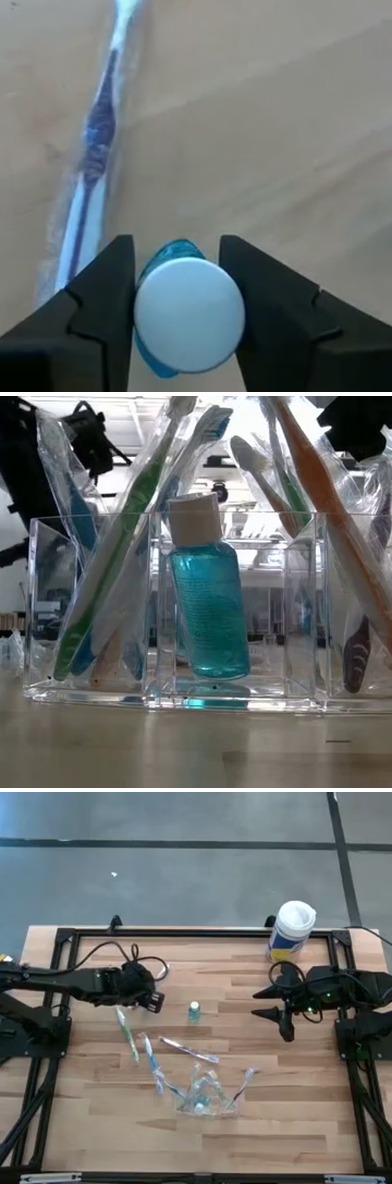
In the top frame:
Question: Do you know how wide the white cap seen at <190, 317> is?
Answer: My estimate is 2.2 cm.

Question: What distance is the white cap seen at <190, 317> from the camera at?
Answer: Roughly 8.2 cm.

